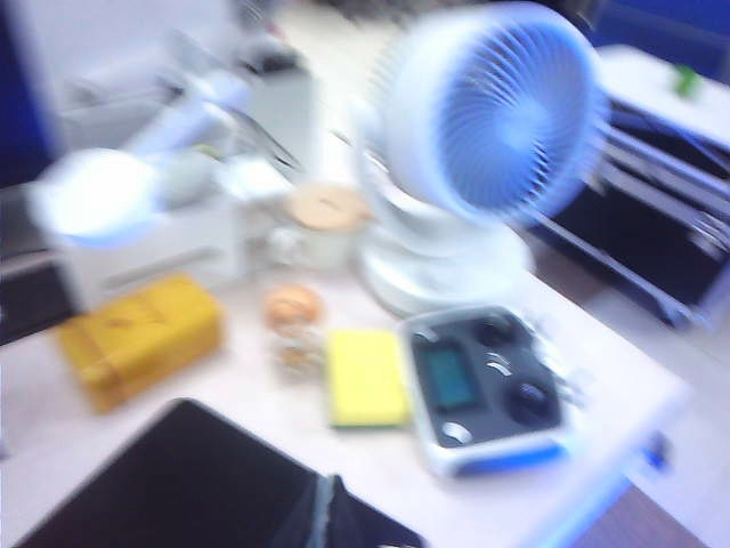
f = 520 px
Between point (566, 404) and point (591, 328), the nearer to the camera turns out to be point (566, 404).
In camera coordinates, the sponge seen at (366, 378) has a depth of 49.7 centimetres.
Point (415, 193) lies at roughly 49.7 centimetres from the camera.
